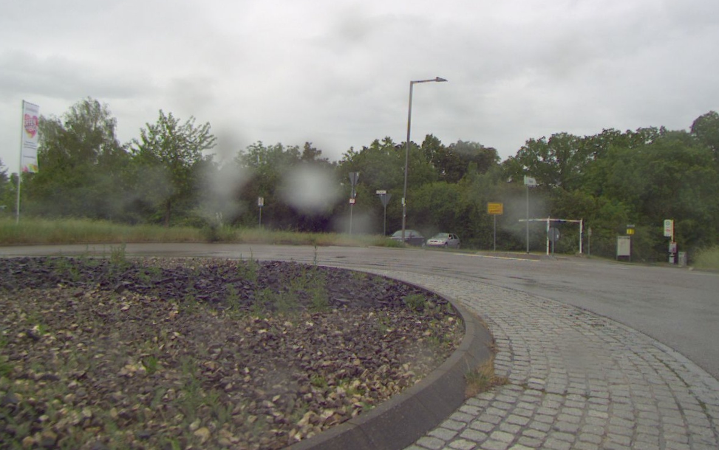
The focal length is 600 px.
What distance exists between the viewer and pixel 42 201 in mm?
47217

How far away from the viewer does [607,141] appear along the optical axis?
251 ft

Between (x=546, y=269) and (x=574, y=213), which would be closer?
(x=546, y=269)

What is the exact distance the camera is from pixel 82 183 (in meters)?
48.0

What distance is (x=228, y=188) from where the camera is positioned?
59566 millimetres

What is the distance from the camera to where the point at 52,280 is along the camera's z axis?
777 centimetres

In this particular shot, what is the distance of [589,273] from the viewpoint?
13612 millimetres

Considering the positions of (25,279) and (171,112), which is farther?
(171,112)

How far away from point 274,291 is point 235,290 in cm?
51

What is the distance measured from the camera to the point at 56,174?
49.2 metres

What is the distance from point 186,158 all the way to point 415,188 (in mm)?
28647

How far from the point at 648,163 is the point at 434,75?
51.4 metres

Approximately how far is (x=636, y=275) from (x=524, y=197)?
4499 cm

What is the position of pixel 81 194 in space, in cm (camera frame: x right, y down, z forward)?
(-2288, -241, 4762)

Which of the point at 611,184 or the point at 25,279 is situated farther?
the point at 611,184

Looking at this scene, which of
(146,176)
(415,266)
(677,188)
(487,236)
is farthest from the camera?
(677,188)

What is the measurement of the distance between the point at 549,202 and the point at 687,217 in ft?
68.6

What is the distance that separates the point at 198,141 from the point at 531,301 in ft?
99.3

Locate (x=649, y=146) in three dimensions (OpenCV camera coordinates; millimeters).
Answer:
(33673, -8885, 72076)

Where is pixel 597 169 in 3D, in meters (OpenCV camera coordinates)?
(29.26, -6.64, 75.92)

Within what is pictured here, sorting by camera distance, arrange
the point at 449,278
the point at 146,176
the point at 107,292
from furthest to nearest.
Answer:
the point at 146,176 > the point at 449,278 > the point at 107,292

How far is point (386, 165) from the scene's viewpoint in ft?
212

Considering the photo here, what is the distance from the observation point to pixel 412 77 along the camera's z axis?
30.6m
